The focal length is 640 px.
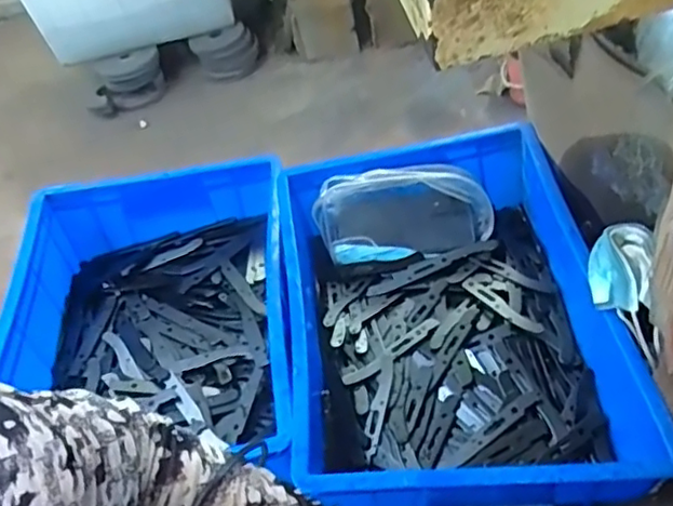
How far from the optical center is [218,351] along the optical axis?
71.2cm

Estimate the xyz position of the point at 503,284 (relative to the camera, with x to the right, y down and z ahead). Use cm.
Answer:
(18.5, 3.5, 70.9)

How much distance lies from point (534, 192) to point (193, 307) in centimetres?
42.1

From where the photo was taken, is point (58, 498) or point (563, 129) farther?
point (563, 129)

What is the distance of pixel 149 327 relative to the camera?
0.754m

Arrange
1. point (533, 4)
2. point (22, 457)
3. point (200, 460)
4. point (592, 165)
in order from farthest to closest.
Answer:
point (592, 165) > point (533, 4) > point (200, 460) > point (22, 457)

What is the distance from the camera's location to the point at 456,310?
0.703 meters

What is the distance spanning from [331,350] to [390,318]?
0.271 feet

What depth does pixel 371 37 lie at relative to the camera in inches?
90.09

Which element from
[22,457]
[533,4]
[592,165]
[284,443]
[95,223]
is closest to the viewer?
[22,457]

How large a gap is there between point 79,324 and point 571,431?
22.06 inches

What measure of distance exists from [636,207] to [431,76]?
1602mm

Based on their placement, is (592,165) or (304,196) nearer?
(592,165)

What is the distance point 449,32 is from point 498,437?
0.384 meters

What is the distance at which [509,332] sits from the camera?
669 mm

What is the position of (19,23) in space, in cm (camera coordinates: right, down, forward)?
(-121.6, -88.3, 250.8)

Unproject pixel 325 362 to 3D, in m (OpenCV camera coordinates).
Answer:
(-0.011, 0.113, 0.662)

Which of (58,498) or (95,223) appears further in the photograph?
(95,223)

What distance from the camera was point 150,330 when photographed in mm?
751

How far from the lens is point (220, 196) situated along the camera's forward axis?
83.6cm

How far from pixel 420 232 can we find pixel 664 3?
1.333 ft

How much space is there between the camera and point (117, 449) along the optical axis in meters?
0.292

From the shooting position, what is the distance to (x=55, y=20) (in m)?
2.216
